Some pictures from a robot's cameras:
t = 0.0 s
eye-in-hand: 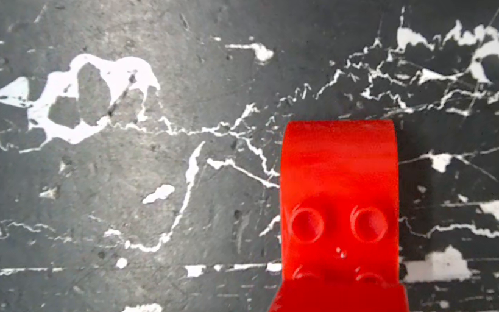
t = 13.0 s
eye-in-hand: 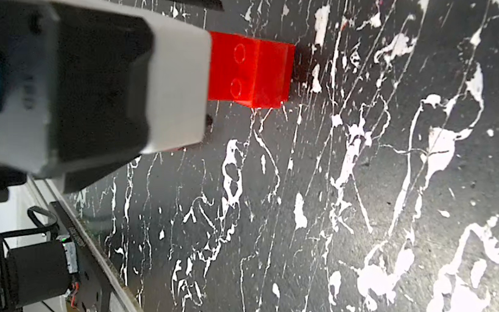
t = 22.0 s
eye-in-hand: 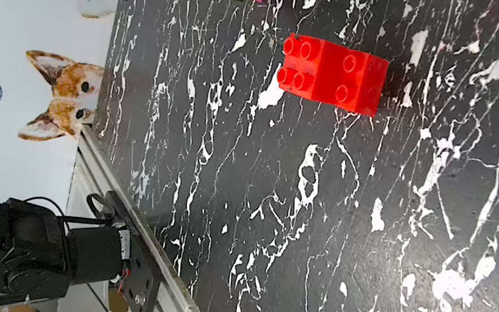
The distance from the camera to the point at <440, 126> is 21.3 centimeters.
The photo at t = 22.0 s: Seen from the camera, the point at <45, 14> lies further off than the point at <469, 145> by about 52.5 centimeters.
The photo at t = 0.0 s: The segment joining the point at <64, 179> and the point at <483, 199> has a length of 13.2 centimeters.
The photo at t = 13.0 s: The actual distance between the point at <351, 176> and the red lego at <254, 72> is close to 6.9 centimeters.
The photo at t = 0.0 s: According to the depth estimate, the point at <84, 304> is 15.4 centimeters from the camera.
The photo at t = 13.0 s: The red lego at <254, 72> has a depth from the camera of 20.7 centimeters.
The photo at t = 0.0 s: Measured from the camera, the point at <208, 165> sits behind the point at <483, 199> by 2.1 centimeters.
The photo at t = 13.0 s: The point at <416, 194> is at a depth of 17.6 centimeters.
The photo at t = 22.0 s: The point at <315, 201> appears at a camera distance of 29.8 centimeters.
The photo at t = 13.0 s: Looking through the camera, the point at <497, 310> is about 14.9 centimeters away.
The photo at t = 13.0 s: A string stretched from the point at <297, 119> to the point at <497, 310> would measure 13.7 centimeters.
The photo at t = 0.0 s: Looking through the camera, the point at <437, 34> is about 11.1 centimeters away.
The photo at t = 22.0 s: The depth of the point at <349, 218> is 26.9 centimeters.
